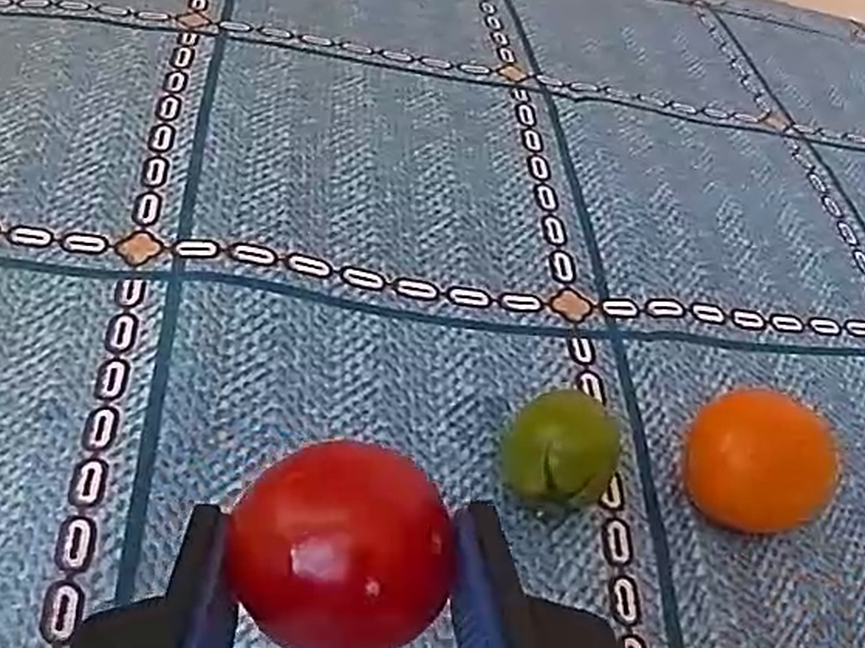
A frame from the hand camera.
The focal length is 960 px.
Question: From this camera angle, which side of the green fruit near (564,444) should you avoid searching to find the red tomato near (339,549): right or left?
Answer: right

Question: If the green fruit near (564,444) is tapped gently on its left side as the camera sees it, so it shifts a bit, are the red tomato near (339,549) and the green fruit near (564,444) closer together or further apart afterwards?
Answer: further apart

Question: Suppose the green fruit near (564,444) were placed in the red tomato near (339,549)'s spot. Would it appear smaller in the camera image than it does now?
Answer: no

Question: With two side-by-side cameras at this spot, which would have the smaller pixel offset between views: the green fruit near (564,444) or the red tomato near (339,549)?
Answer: the green fruit

